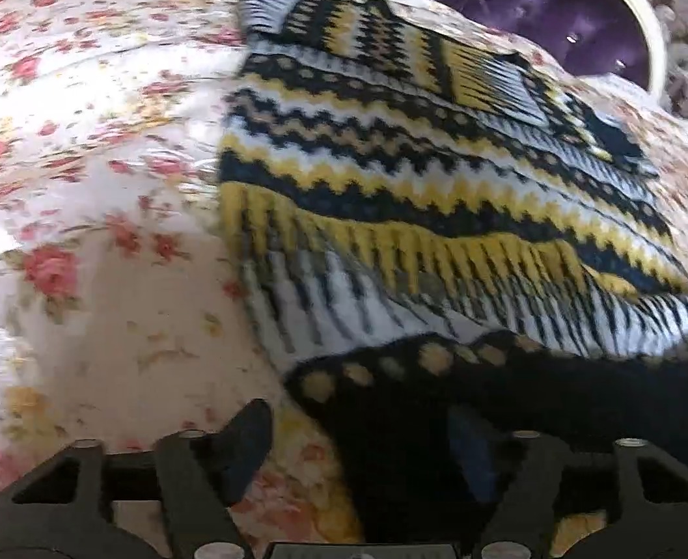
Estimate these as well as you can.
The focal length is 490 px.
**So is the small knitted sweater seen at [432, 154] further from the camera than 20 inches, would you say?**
no

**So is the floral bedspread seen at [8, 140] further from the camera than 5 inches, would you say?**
yes

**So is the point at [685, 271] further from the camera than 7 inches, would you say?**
yes

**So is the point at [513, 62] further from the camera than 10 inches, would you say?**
yes

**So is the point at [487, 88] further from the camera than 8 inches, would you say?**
yes

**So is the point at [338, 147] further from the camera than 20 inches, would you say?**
no

